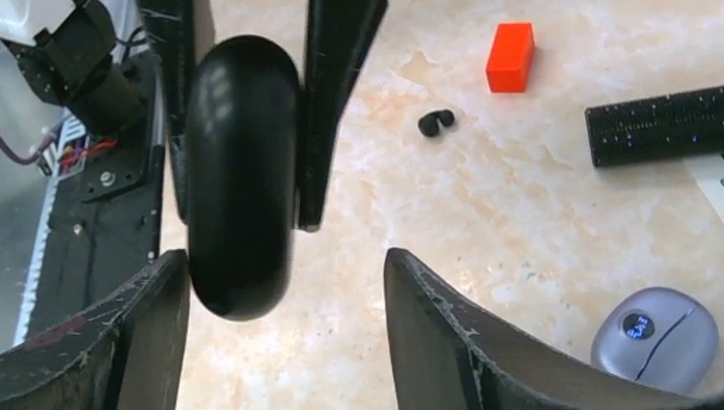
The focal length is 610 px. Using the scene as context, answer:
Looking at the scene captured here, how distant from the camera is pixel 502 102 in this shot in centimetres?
46.1

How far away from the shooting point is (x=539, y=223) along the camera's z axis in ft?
1.302

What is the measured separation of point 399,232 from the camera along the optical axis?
424mm

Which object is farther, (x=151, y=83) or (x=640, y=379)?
(x=151, y=83)

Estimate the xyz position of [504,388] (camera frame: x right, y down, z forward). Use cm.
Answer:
(1.6, 2.1, 7.1)

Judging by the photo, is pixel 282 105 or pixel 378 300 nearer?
pixel 282 105

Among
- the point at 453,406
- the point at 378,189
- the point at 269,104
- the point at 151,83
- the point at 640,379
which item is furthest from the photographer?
the point at 151,83

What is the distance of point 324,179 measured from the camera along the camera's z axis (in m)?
0.148

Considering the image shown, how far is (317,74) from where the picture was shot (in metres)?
0.136

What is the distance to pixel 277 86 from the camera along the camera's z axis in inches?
4.94

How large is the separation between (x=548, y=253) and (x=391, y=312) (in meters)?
0.263

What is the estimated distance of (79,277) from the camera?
488 mm

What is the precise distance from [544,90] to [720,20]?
0.126 m

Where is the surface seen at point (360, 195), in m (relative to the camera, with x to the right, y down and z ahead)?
(-0.002, -0.008, 0.454)

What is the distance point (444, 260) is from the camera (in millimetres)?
402

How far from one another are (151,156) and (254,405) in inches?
10.77

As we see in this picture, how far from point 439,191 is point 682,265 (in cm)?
15.4

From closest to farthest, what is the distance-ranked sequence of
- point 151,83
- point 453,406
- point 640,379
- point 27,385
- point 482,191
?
point 27,385
point 453,406
point 640,379
point 482,191
point 151,83

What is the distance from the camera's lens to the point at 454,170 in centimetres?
44.1

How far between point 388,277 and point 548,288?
0.821 ft

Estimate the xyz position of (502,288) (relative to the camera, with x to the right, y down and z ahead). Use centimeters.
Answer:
(8.4, 5.1, 37.9)

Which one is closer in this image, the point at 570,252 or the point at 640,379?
the point at 640,379

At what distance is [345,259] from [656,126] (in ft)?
0.690
